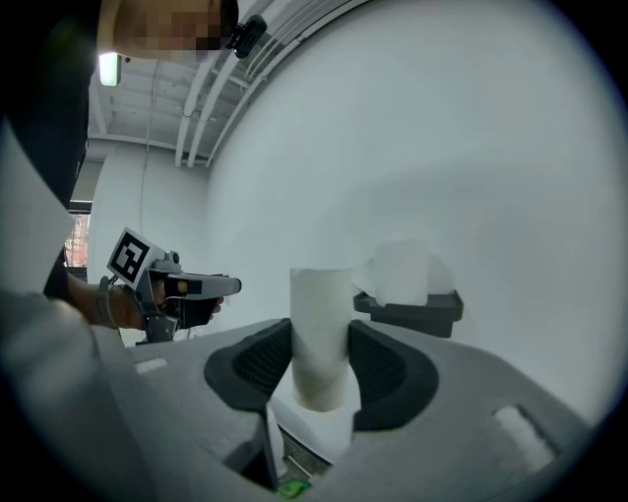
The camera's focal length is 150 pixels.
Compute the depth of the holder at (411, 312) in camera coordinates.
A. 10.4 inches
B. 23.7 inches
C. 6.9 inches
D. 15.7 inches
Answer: C. 6.9 inches
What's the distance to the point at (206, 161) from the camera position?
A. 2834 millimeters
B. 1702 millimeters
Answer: B. 1702 millimeters
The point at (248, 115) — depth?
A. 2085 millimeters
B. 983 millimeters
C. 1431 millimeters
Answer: B. 983 millimeters
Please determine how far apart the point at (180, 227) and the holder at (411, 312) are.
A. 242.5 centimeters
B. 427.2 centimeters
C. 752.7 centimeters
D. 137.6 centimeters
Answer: A. 242.5 centimeters
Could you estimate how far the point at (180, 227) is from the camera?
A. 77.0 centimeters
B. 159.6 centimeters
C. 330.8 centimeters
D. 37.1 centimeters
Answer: B. 159.6 centimeters
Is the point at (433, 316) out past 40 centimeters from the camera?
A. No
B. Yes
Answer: A. No
